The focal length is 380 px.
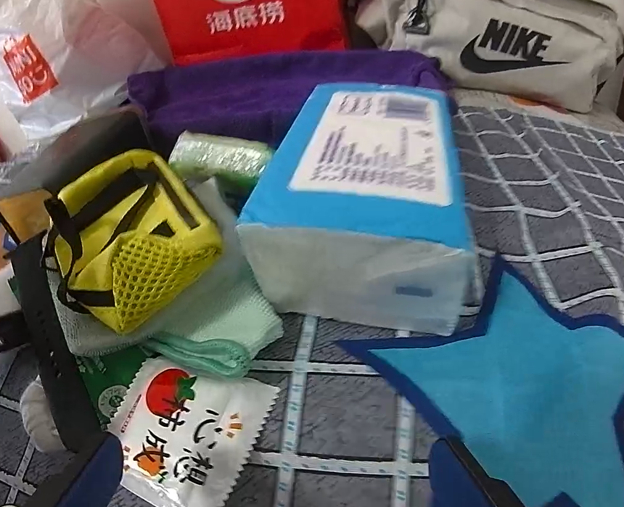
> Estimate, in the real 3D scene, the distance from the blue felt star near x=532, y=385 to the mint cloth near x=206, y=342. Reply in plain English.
The actual distance between the blue felt star near x=532, y=385 and the mint cloth near x=206, y=342 is close to 14.0 cm.
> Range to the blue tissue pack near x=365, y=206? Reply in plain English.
Along the camera's viewing axis, the blue tissue pack near x=365, y=206 is 14.2 cm out.
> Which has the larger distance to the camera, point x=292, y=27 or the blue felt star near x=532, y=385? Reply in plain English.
In terms of distance to the camera, between point x=292, y=27 and the blue felt star near x=532, y=385 the larger belongs to point x=292, y=27.
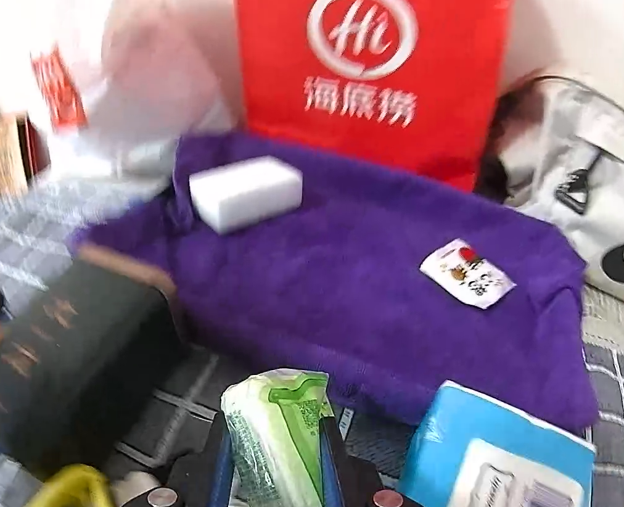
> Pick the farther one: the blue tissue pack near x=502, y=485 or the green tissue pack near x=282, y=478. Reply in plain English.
Checking the blue tissue pack near x=502, y=485 against the green tissue pack near x=282, y=478, the farther from the camera turns out to be the blue tissue pack.
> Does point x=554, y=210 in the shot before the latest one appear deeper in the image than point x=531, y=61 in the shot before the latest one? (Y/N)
N
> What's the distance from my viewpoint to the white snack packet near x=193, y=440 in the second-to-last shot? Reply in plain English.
The z-distance from the camera to the white snack packet near x=193, y=440 in the second-to-last shot is 12.7 cm.
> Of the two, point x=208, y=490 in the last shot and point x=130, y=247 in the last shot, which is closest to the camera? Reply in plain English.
Checking point x=208, y=490 in the last shot against point x=130, y=247 in the last shot, the one with less depth is point x=208, y=490 in the last shot.
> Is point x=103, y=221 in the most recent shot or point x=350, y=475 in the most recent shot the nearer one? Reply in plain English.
Between point x=350, y=475 in the most recent shot and point x=103, y=221 in the most recent shot, the nearer to the camera turns out to be point x=350, y=475 in the most recent shot.
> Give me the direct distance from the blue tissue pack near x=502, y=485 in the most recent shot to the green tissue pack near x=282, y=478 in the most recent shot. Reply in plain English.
Straight-line distance, the blue tissue pack near x=502, y=485 in the most recent shot to the green tissue pack near x=282, y=478 in the most recent shot: 9.0 cm.
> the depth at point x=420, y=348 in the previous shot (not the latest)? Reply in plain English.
The camera depth at point x=420, y=348 in the previous shot (not the latest) is 15.6 cm.
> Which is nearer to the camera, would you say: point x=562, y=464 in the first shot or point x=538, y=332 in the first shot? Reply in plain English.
Between point x=562, y=464 in the first shot and point x=538, y=332 in the first shot, the one more in the foreground is point x=562, y=464 in the first shot.
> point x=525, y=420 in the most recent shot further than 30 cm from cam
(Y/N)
N
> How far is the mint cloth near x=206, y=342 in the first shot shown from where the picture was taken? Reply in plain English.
The distance between the lens and the mint cloth near x=206, y=342 in the first shot shown is 14.9 cm.
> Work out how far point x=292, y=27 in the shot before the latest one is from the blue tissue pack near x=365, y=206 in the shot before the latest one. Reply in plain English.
The straight-line distance between point x=292, y=27 in the shot before the latest one and the blue tissue pack near x=365, y=206 in the shot before the latest one is 37.8 cm.
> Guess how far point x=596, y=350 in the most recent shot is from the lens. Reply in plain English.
Seen from the camera, point x=596, y=350 in the most recent shot lies at a depth of 23.5 cm.
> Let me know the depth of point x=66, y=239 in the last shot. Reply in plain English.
Along the camera's viewing axis, point x=66, y=239 in the last shot is 30.0 cm out.
